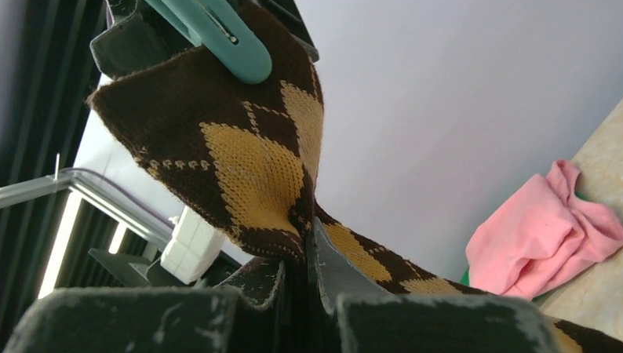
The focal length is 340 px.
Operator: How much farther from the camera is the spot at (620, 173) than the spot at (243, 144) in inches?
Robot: About 13.1 inches further away.
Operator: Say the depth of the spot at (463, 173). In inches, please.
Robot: I'd estimate 25.6 inches.
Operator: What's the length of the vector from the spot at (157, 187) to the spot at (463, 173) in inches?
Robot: It's about 27.3 inches.
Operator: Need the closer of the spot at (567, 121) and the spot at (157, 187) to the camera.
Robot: Closer: the spot at (567, 121)
